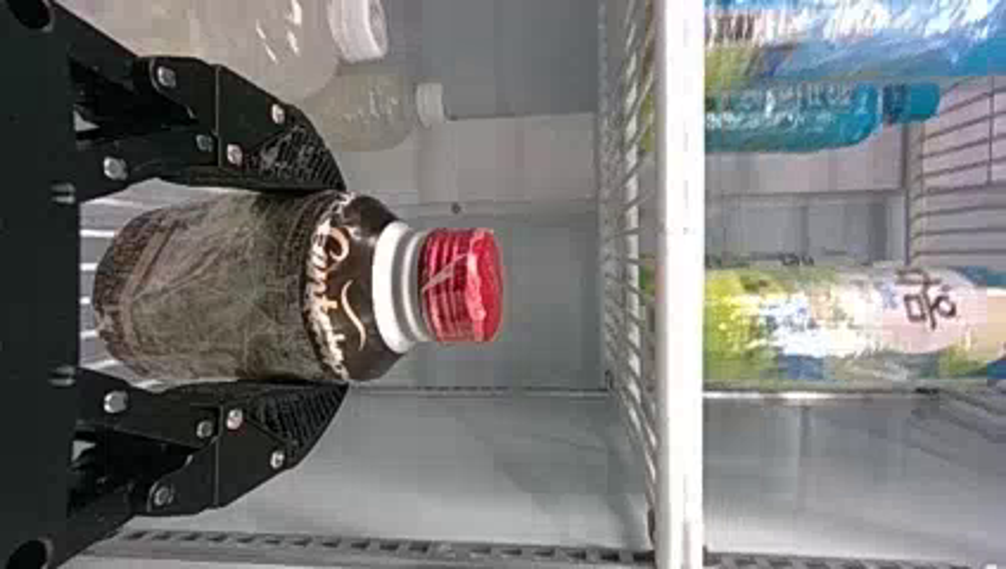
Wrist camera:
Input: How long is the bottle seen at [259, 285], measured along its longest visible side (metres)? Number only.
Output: 0.137
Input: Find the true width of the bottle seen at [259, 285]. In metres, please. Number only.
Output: 0.058
